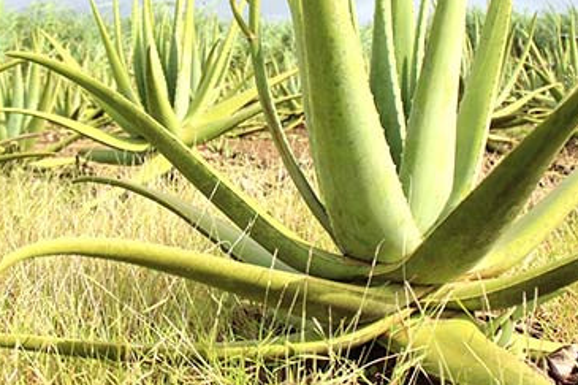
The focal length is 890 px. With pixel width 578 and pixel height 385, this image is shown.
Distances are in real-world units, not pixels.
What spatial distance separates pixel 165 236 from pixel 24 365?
1106mm

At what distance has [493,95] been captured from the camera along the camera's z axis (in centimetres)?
171

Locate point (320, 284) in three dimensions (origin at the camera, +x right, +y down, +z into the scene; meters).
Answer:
(0.06, 0.16, 1.61)

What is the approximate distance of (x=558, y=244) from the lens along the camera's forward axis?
9.90ft

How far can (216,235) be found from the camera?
6.15 ft

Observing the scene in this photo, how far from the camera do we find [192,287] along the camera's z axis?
2.44m

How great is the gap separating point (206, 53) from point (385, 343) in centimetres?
376

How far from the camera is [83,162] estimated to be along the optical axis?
15.0 ft

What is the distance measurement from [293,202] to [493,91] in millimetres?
2055

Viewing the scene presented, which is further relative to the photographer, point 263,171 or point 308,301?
point 263,171

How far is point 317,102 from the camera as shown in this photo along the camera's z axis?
148 cm

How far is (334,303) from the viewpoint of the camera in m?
1.63

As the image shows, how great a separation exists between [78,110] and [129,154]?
1.75 metres

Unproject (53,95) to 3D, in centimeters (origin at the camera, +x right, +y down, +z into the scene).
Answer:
(-143, -58, 529)

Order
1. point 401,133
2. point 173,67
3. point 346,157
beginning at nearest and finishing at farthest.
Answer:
1. point 346,157
2. point 401,133
3. point 173,67

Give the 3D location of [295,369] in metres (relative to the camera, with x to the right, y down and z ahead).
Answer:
(0.01, 0.38, 1.95)

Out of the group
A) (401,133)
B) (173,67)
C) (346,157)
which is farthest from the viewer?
(173,67)

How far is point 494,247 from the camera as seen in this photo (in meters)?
1.65

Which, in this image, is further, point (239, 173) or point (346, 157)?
point (239, 173)

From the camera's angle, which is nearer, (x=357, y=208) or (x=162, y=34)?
(x=357, y=208)

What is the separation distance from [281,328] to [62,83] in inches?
172

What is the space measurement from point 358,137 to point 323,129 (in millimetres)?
60

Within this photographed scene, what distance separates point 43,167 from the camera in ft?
15.0
